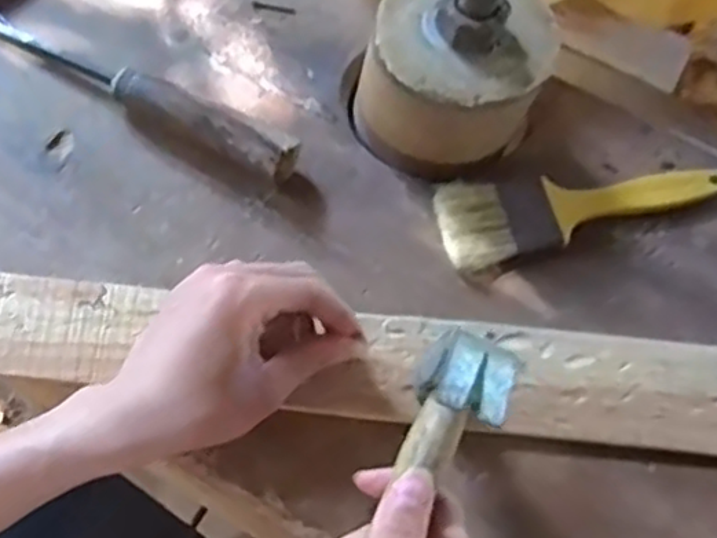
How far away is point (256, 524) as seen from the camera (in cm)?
50.3

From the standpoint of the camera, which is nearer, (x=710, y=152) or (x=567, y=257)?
(x=567, y=257)

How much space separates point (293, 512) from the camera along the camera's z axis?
415 mm

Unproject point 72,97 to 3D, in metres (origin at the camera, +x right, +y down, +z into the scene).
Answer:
(-0.190, -0.115, 0.505)

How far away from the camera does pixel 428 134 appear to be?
47.6 centimetres

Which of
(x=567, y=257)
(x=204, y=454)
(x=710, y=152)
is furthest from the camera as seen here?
(x=710, y=152)

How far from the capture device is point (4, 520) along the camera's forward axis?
0.368 m

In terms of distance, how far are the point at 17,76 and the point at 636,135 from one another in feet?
1.326

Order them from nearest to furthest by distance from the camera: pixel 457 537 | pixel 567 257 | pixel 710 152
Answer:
pixel 457 537, pixel 567 257, pixel 710 152

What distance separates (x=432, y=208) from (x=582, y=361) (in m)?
0.122

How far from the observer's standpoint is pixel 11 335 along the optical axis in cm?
42.1

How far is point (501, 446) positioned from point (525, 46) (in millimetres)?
221

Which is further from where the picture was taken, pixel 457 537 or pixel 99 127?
pixel 99 127

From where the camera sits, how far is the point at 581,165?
536 mm

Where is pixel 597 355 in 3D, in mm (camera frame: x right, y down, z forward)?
(128, 50, 474)

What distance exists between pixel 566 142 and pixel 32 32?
354 millimetres

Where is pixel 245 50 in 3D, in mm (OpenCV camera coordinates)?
(-79, -147, 540)

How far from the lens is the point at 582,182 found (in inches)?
20.96

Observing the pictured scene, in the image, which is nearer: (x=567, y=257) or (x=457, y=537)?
(x=457, y=537)

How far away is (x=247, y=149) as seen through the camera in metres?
0.474

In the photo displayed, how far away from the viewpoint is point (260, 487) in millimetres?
418

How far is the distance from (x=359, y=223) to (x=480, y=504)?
0.178 meters

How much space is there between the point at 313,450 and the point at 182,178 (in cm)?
18.8
